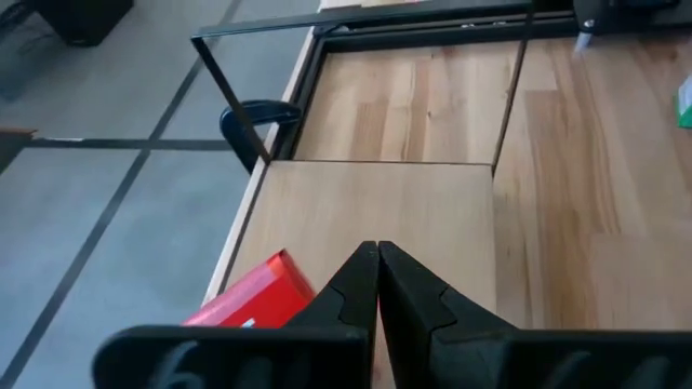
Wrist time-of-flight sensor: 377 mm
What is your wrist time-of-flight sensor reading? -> 377 mm
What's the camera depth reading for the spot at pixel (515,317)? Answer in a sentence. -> The range from the camera to the spot at pixel (515,317) is 0.260 metres.
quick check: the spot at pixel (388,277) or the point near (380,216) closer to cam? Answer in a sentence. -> The spot at pixel (388,277) and the point near (380,216) differ in depth, and the closer of them is the spot at pixel (388,277).
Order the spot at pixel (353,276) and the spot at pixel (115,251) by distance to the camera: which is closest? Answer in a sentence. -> When the spot at pixel (353,276) and the spot at pixel (115,251) are compared by distance to the camera, the closer is the spot at pixel (353,276).
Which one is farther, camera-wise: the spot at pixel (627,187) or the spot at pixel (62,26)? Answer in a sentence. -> Comparing the spot at pixel (627,187) with the spot at pixel (62,26), the object at greater depth is the spot at pixel (62,26).
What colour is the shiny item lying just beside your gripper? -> Red
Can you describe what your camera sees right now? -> I'm looking down at a wooden surface with a black frame standing on it and a lighter wooden panel in the middle. A shiny packet-like item lies near my dark gripper, and something small sits at the right edge. To the left is a grey floor crossed by dark lines.
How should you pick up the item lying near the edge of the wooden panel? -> Grip it gently, without pushing it off the edge.
